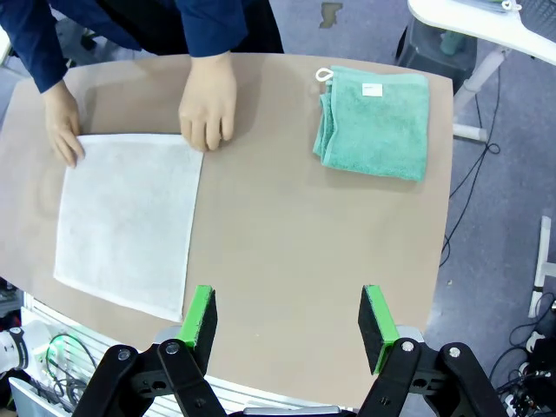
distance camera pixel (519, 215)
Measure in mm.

1203

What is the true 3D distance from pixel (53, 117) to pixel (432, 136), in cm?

74.0

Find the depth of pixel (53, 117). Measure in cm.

52.5

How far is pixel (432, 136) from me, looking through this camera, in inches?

18.6

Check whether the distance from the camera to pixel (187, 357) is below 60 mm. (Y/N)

N

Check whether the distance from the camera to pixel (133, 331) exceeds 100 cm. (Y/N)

N

